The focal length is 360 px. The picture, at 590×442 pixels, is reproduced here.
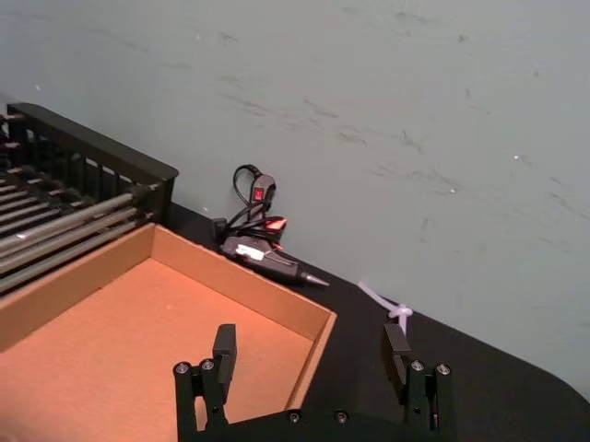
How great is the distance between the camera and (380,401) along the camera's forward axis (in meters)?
0.305

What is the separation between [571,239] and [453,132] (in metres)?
0.154

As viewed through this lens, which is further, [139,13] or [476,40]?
[139,13]

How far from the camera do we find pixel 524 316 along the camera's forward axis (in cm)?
38.9

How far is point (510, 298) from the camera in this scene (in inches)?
15.24

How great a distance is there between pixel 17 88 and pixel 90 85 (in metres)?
0.142

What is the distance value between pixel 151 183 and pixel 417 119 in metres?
0.266

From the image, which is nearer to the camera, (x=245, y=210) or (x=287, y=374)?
(x=287, y=374)

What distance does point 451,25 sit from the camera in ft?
1.031

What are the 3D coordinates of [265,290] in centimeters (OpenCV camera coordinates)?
(-3.0, 6.0, 34.1)

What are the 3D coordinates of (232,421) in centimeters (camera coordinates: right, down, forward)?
(-4.5, 13.7, 25.3)

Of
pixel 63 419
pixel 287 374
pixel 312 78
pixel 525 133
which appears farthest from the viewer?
pixel 312 78

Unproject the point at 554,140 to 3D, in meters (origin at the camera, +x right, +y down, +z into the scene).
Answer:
(0.228, -0.077, 0.319)

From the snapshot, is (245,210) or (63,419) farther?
(245,210)

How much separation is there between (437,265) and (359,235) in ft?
0.299

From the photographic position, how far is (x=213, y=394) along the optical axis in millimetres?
147

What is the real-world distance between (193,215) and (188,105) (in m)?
0.138

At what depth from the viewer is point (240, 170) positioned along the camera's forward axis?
440 millimetres

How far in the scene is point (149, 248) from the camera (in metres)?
0.367

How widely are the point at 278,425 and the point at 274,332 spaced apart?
0.721 feet

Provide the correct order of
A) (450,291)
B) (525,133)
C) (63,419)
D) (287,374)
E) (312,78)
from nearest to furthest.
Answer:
(63,419) → (287,374) → (525,133) → (312,78) → (450,291)

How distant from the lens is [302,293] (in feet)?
1.318

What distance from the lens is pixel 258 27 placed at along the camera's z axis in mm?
372
